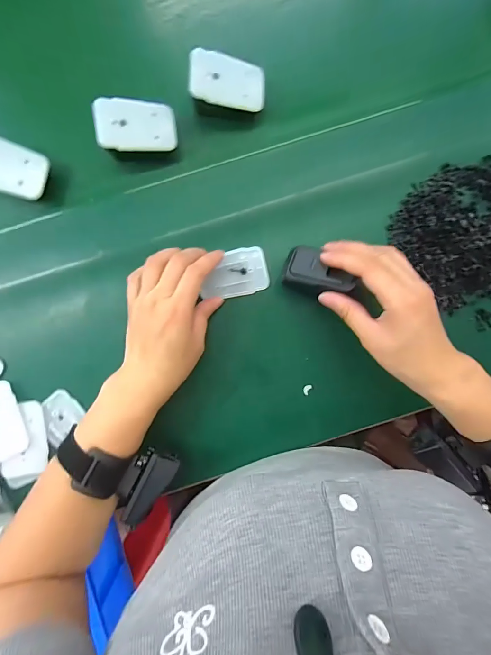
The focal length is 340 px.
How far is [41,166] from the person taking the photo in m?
0.316

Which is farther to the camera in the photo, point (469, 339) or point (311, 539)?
point (469, 339)

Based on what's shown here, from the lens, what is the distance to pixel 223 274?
340 mm

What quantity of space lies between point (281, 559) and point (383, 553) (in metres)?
0.056

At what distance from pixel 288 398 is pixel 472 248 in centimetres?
23.1

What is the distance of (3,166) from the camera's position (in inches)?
11.90

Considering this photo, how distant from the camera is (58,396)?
0.338m

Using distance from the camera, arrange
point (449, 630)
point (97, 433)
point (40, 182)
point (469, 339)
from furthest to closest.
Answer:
point (469, 339) → point (40, 182) → point (97, 433) → point (449, 630)

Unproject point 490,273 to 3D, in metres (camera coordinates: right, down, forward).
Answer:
(0.245, -0.054, 0.341)

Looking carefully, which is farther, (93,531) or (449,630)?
(93,531)

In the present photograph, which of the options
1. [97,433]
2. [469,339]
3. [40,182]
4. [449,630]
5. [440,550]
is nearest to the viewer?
[449,630]

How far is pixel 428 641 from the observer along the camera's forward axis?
15.7 centimetres

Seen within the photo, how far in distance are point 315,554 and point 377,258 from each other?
0.692ft

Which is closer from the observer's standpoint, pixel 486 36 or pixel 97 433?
pixel 97 433

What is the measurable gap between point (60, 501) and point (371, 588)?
0.803ft

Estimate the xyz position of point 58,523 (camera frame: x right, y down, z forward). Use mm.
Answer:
(-154, 161, 281)

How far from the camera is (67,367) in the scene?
0.341 m

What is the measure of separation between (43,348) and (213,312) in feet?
0.560

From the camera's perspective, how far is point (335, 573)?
0.181m

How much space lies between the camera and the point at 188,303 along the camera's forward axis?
11.24 inches

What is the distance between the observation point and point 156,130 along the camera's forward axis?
0.315m

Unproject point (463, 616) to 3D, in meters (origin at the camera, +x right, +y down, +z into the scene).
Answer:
(0.106, 0.140, 0.166)

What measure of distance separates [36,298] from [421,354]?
1.149 ft
